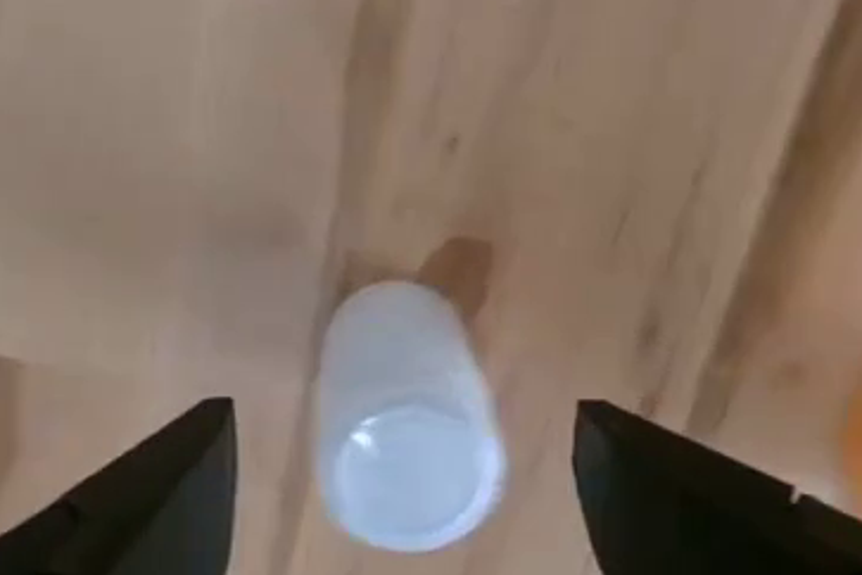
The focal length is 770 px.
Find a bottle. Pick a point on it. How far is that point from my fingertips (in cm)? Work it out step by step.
Where the fingertips would meet: pixel (415, 429), depth: about 10.9 cm
Bottle: pixel (407, 445), depth: about 12.7 cm
Forward = object depth - fingertip depth = 12.7 - 10.9 = 1.8 cm
Right of the fingertips: about 0.0 cm
Down from the fingertips: about 0.6 cm
Distance = sqrt(forward^2 + right^2 + down^2) = sqrt(1.8^2 + 0.0^2 + 0.6^2) = 1.9 cm
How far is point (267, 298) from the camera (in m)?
0.18
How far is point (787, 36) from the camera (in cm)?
16.5
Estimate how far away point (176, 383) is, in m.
0.19
